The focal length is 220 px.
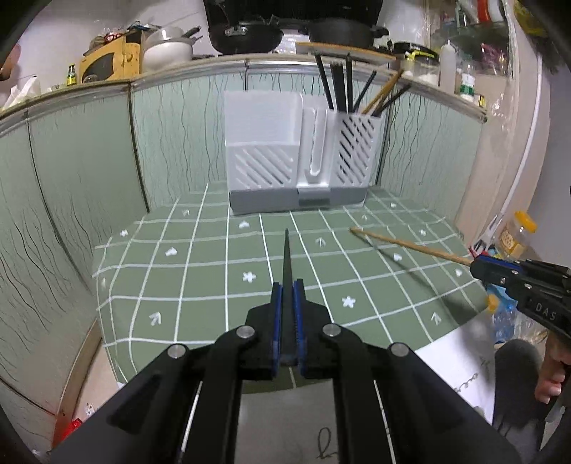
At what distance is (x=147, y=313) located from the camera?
6.96 inches

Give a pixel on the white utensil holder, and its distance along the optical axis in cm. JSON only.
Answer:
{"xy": [296, 157], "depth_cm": 29.9}

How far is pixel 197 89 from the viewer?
1.777 ft

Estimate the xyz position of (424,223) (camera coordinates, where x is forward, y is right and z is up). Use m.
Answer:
(0.348, 0.260, 0.025)

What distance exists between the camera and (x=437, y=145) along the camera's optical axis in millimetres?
580

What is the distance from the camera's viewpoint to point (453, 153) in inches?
23.12

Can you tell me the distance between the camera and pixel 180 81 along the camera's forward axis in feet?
1.703

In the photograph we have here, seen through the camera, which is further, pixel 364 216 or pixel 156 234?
pixel 364 216

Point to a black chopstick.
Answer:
(287, 257)

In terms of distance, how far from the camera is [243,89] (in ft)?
1.792

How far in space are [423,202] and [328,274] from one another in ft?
2.285

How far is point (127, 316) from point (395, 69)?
116.8cm

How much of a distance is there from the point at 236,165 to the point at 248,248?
0.115 metres

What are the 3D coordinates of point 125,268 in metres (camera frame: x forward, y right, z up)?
(0.219, -0.199, -0.040)

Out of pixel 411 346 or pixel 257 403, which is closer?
pixel 257 403

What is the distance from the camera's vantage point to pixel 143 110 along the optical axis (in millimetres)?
565

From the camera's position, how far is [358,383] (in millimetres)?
52

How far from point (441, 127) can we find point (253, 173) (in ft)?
2.264

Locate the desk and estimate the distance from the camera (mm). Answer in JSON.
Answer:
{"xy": [200, 285], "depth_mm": 216}
